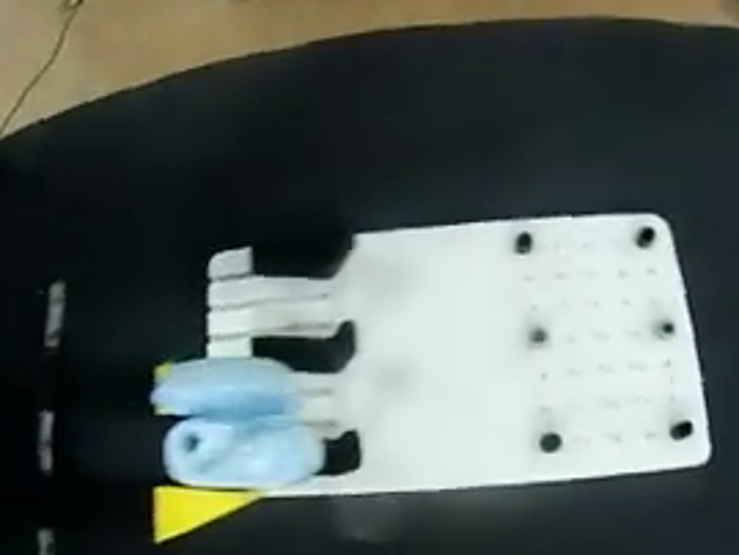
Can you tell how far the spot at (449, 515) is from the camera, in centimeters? 30.0cm
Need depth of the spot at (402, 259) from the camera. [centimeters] 35.5cm
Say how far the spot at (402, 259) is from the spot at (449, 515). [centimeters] 15.4cm
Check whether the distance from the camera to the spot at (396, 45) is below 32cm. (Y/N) N
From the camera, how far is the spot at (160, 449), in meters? 0.339m
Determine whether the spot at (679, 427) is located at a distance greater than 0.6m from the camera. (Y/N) N
